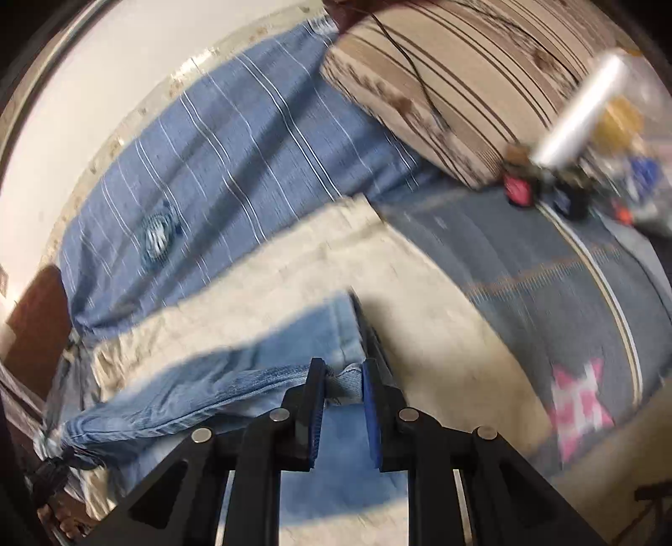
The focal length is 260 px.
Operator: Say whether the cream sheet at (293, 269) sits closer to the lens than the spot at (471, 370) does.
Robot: no
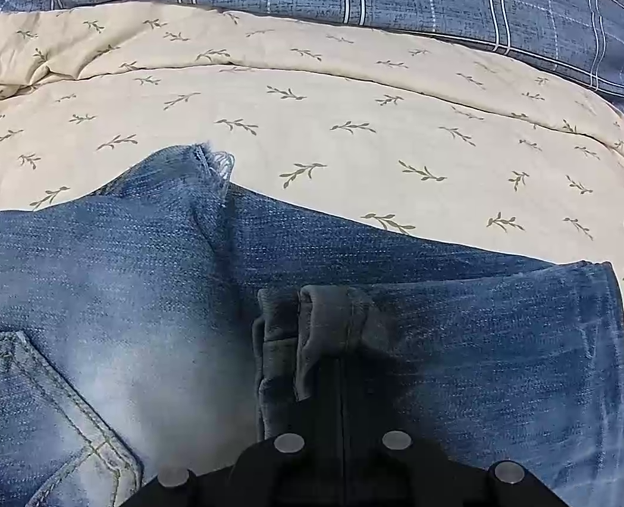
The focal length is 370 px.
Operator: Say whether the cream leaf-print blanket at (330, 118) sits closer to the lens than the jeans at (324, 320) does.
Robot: no
